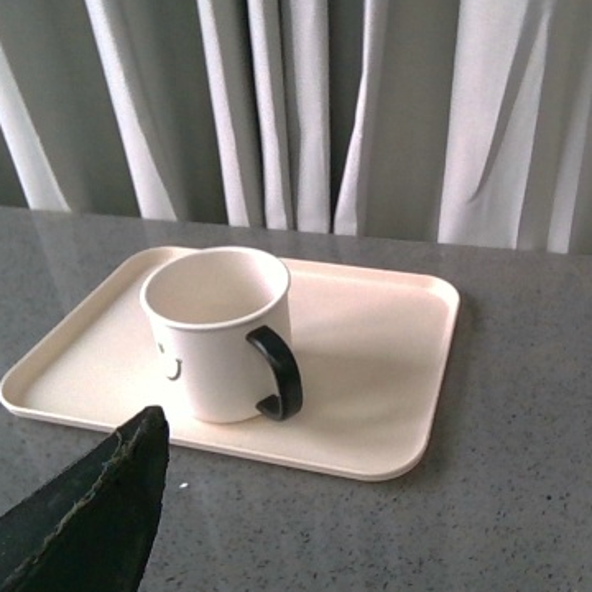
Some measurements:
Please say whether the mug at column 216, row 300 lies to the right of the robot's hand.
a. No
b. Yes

a

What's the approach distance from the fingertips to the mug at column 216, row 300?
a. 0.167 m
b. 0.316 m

b

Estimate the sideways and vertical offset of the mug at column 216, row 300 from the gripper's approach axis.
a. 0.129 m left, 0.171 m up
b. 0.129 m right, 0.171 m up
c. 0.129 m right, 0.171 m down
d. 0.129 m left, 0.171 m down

d

